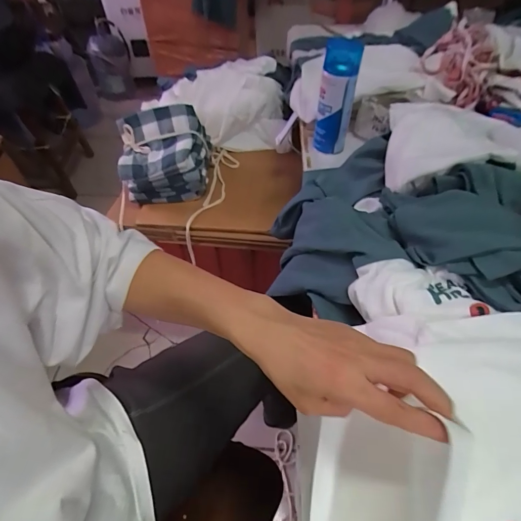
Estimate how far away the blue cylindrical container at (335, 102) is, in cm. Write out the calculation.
Endpoints: (346, 38), (326, 154)
Physical size ≈ 22.7 cm
Size in pixels = √((346 - 326)² + (154 - 38)²) = 118 px
Focal length ≈ 350 px
Depth = focal length × physical size / size in pixels = 350 × 22.7 / 118 = 67.3 cm
